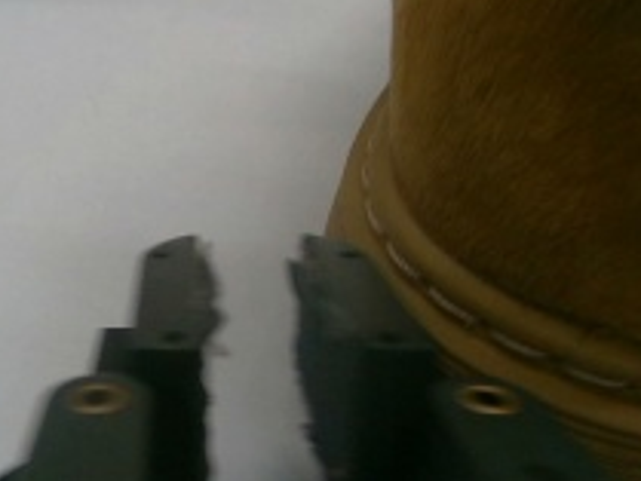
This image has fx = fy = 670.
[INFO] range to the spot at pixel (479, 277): 0.096 m
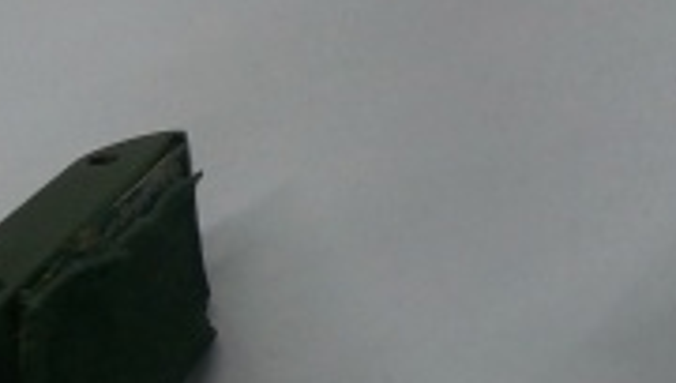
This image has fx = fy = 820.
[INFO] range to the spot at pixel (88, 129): 0.118 m
